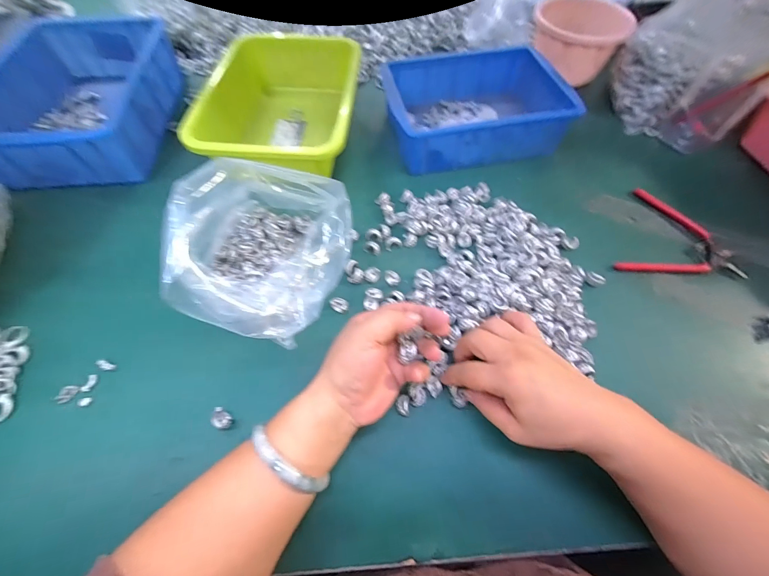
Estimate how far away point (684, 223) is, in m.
0.395
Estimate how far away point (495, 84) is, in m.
0.436
